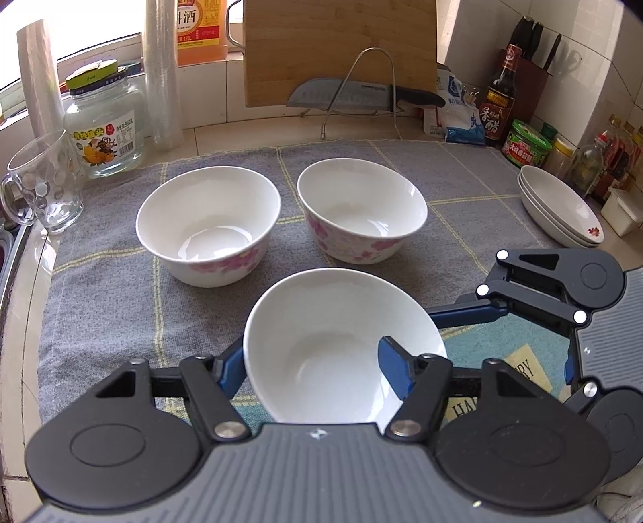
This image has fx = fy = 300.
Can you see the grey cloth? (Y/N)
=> Y.
